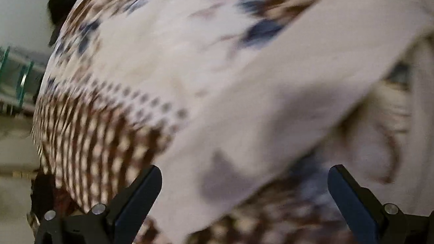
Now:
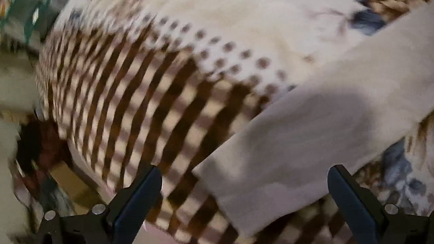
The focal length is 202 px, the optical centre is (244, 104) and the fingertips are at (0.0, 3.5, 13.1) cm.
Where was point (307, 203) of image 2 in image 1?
[216, 222]
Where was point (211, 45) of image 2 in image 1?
[133, 99]
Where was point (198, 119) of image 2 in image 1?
[131, 161]
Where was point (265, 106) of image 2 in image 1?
[169, 144]
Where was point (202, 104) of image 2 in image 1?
[132, 149]
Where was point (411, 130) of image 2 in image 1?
[324, 137]
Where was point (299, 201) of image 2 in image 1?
[209, 220]
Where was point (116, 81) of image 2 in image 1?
[83, 138]
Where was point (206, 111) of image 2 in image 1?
[135, 154]
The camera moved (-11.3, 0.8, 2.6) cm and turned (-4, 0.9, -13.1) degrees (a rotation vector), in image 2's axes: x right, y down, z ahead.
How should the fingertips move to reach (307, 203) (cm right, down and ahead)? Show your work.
Same point in image 1: (216, 222)
Lens distortion: too large to triangulate
Estimated depth ≈ 15.7 cm
Right of the camera ≈ 5.6 cm
Down from the camera ≈ 8.8 cm
From the fingertips = (right, down, depth) - fingertips = (5.6, 8.8, 15.7) - (0.0, 3.5, 13.1) = (5.6, 5.3, 2.6) cm
Between the fingers? no
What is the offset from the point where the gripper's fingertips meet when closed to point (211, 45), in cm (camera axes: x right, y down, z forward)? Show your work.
Same point in image 1: (133, 99)
Lens distortion: too large to triangulate
Estimated depth ≈ 21.8 cm
Right of the camera ≈ -3.7 cm
Down from the camera ≈ -6.6 cm
From the fingertips = (right, down, depth) - fingertips = (-3.7, -6.6, 21.8) - (0.0, 3.5, 13.1) = (-3.7, -10.1, 8.7) cm
Between the fingers? no
